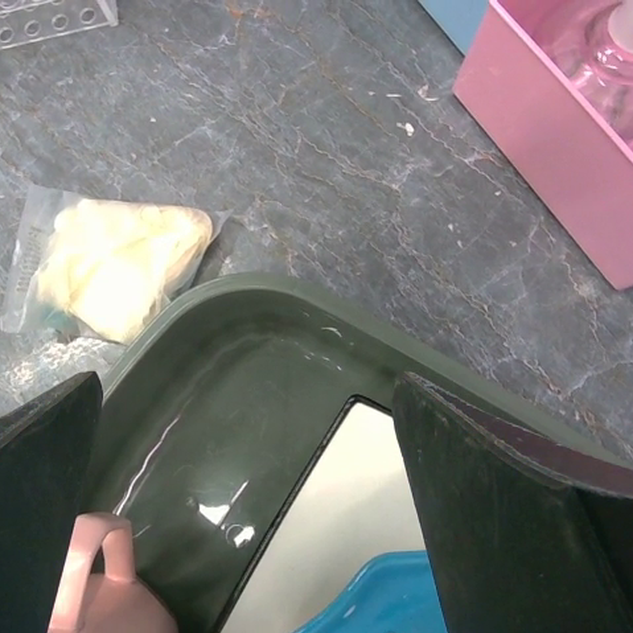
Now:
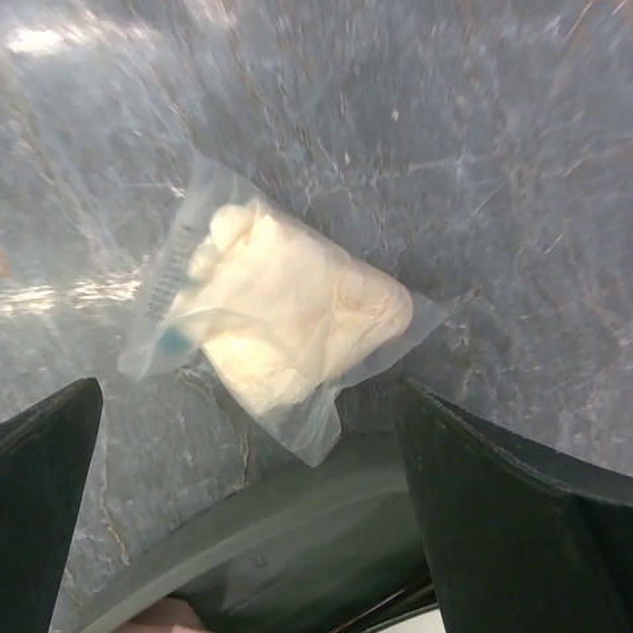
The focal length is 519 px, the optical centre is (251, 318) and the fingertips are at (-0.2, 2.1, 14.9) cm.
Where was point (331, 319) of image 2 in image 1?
[148, 241]
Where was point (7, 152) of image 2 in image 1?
out of view
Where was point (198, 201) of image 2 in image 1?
[38, 211]
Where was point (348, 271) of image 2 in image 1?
[146, 208]
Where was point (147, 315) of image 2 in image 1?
[18, 290]
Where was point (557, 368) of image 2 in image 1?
[356, 226]
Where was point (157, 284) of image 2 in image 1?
[22, 269]
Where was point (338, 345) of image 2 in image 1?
[160, 254]
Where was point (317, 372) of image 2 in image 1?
[150, 279]
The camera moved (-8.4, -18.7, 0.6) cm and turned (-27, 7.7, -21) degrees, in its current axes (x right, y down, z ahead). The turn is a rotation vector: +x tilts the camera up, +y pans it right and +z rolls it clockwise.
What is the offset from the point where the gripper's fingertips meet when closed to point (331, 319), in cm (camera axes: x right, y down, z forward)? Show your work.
Match in image 1: (148, 241)
Lens distortion: small
Without the rotation = (148, 241) rotated by (27, -7.7, 21) degrees = (137, -115)
Shift in y = -115 − 319 = -434 px
Pixels from centre = -115 − 318 = -433 px
Depth = (focal length × move down − pixels from centre × move ahead) ÷ shift = (519 × (-18.7) − (-433) × 0.6) ÷ (-434) = (-9705.3 − (-259.8)) ÷ (-434) = -9445.5 ÷ (-434) = 21.8 cm
Right of the camera = (x − centre x) × depth ÷ focal length = (331 − 251) × 21.8 ÷ 519 = 3.4 cm
Down from the camera = (y − centre y) × depth ÷ focal length = (319 − 318) × 21.8 ÷ 519 = 0.0 cm
From the fingertips = (right, down, depth) − fingertips = (3.4, 0.0, 21.8) − (-0.2, 2.1, 14.9) = (3.6, -2.1, 6.9) cm
Between the fingers? no
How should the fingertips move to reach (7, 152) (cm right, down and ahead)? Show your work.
Match in image 1: out of view, so can't triangulate
Estimated depth ≈ 21.8 cm
Right of the camera ≈ -10.4 cm
Down from the camera ≈ -7.0 cm
From the fingertips = (right, down, depth) − fingertips = (-10.4, -7.0, 21.8) − (-0.2, 2.1, 14.9) = (-10.2, -9.1, 6.9) cm
Between the fingers? no
